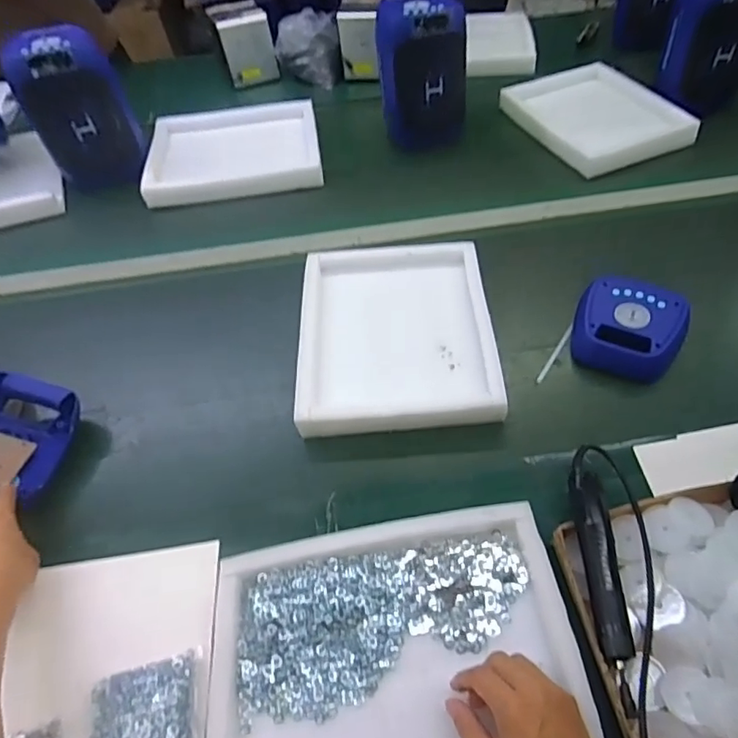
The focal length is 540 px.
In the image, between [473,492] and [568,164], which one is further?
[568,164]

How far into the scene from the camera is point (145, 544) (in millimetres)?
661

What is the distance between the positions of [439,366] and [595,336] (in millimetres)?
223

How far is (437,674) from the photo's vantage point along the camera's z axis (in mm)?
515

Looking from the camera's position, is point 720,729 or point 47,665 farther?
point 47,665

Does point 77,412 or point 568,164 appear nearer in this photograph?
point 77,412

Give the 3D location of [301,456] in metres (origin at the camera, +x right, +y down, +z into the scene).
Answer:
(-0.084, 0.118, 0.722)

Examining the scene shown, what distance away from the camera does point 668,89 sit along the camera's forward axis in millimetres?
1097

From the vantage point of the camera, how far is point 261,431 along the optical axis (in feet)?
2.481

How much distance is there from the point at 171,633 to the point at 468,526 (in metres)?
0.338

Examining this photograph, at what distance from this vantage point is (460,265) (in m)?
0.873

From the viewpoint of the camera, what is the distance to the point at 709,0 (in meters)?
0.981

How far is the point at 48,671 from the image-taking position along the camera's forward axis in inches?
23.42

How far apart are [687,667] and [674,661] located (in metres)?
0.012

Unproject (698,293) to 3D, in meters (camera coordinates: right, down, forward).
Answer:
(0.612, -0.138, 0.947)

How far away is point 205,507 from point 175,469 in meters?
0.076

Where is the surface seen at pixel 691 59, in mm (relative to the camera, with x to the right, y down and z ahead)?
(640, -607, 1041)

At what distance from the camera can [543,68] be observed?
1.246 meters

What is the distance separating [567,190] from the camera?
1.055 metres

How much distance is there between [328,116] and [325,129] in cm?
3.9

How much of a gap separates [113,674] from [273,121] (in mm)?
1065

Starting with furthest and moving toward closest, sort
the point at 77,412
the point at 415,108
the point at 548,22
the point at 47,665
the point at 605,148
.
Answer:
1. the point at 548,22
2. the point at 415,108
3. the point at 605,148
4. the point at 77,412
5. the point at 47,665

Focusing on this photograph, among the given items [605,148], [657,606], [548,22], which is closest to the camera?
[657,606]
